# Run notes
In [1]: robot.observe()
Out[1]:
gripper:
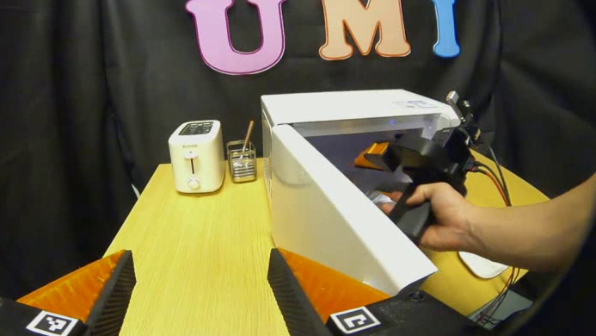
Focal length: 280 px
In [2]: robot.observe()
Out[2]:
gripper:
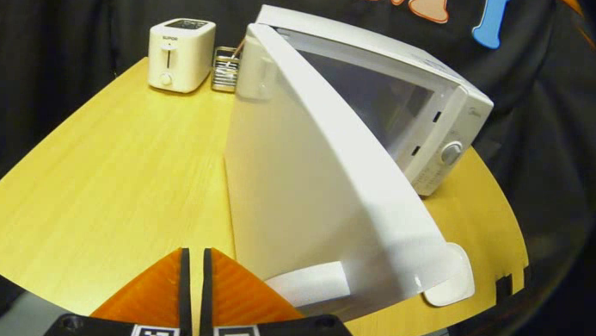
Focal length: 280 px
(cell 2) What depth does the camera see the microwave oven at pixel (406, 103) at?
18.6 inches
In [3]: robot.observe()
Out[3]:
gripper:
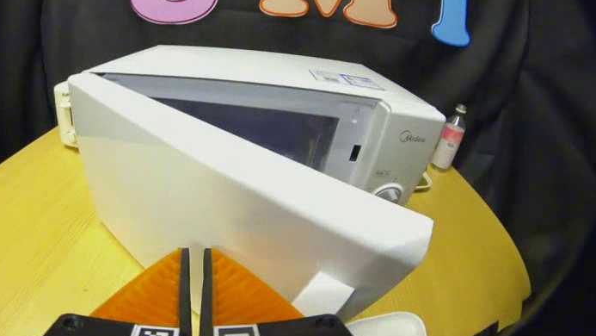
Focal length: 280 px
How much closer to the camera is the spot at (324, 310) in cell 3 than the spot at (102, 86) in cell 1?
20.5 inches
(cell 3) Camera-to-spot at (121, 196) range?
8.2 inches
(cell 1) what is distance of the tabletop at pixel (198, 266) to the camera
16.6 inches
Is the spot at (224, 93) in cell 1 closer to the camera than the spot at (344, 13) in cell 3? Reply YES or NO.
NO
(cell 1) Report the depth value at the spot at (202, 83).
29.9 inches
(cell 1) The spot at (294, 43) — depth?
29.4 inches
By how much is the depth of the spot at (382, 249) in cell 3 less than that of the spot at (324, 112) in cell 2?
2.2 inches
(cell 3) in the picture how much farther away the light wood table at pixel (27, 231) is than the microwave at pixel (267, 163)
4.3 inches
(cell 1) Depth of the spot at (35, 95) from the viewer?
14.3 inches
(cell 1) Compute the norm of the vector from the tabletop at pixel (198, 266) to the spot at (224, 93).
23.1 inches
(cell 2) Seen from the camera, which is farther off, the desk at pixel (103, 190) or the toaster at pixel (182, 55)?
The toaster
